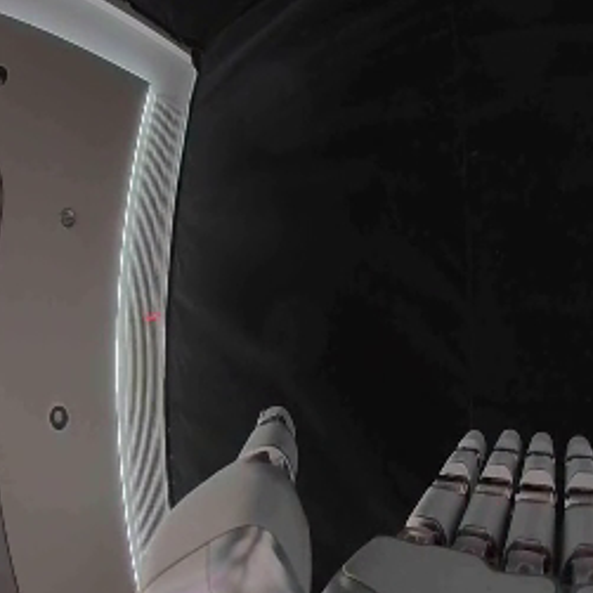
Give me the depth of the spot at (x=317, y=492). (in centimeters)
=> 77.3
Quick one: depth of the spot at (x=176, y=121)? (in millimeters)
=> 1559
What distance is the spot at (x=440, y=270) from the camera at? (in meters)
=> 0.615
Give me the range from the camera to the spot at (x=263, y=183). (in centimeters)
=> 105.2
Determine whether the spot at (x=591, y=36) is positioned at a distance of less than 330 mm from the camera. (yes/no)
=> No.
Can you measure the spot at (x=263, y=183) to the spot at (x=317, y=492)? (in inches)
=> 30.2
